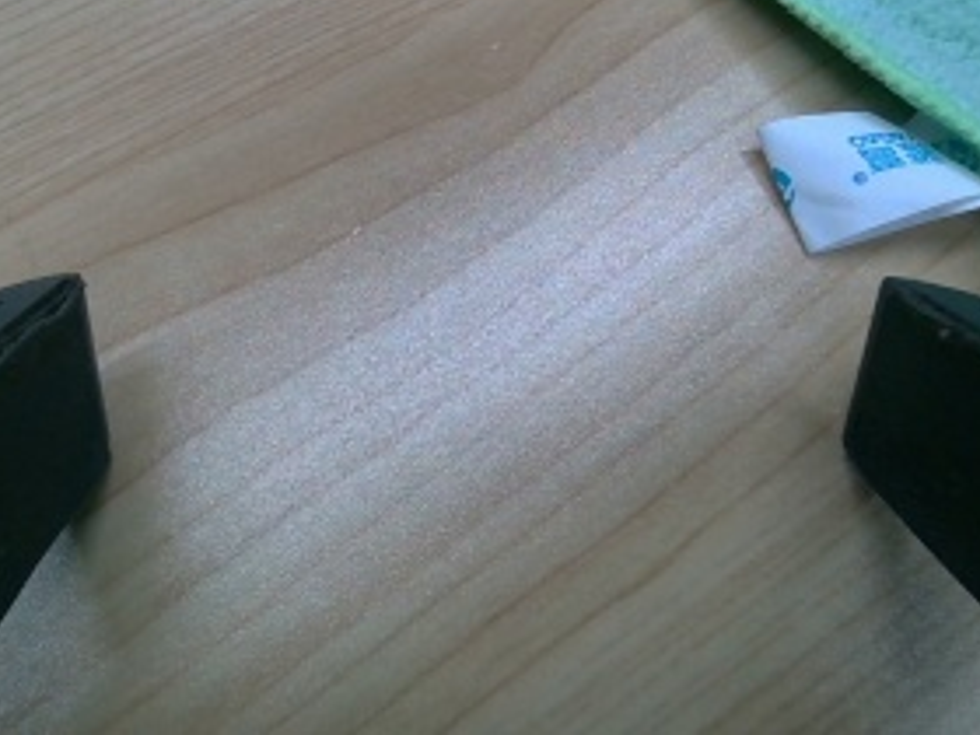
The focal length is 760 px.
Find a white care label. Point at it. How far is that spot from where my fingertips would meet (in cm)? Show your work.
Where the fingertips would meet: pixel (492, 365), depth ≈ 11.4 cm
White care label: pixel (873, 180), depth ≈ 10.5 cm
Forward = object depth − fingertip depth = 10.5 − 11.4 = -0.9 cm
Right of the fingertips ≈ 5.2 cm
Down from the fingertips ≈ -2.6 cm
Total distance = √(forward² + right² + down²) = √((-0.9)² + 5.2² + (-2.6)²) = 5.9 cm
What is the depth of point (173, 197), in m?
0.110
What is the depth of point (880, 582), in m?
0.090
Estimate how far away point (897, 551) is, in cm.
9.2
